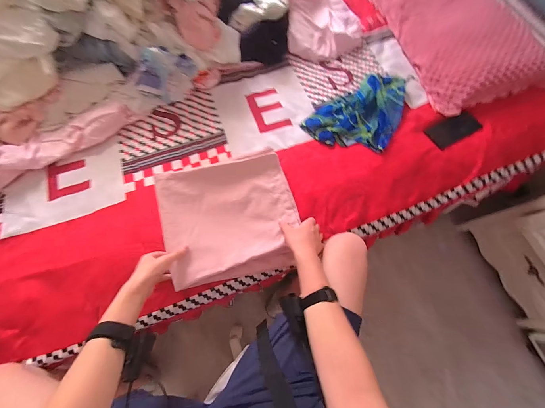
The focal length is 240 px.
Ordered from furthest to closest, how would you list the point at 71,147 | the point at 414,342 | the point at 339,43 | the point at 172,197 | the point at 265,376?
the point at 414,342, the point at 339,43, the point at 71,147, the point at 172,197, the point at 265,376

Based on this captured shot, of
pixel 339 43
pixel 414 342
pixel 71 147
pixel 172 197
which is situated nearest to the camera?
pixel 172 197

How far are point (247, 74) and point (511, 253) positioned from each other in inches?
44.95

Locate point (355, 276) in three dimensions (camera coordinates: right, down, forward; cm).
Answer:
(18.2, 15.9, 51.6)

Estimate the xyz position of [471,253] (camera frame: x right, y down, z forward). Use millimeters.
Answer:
(856, 213, 1015)

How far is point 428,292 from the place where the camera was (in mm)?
1007

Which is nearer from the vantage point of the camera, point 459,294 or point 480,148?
point 480,148

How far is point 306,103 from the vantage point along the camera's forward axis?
2.491ft

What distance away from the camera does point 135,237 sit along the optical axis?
589 millimetres

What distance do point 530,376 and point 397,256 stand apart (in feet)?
1.988

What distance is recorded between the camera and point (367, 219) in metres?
0.657

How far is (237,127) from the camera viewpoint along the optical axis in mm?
714

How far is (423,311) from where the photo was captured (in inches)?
38.72

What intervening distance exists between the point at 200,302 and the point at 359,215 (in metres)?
0.476

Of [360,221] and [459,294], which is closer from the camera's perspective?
[360,221]

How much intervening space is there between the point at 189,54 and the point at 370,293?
1171mm

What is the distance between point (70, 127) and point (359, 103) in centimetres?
83.6

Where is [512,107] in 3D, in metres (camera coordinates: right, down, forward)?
(0.740, -0.296, 0.726)

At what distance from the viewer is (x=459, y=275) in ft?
3.309

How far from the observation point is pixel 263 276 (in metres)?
0.621

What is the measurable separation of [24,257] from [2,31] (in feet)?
1.960

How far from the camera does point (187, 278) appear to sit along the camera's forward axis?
541 millimetres

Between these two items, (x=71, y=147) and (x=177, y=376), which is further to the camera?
(x=177, y=376)
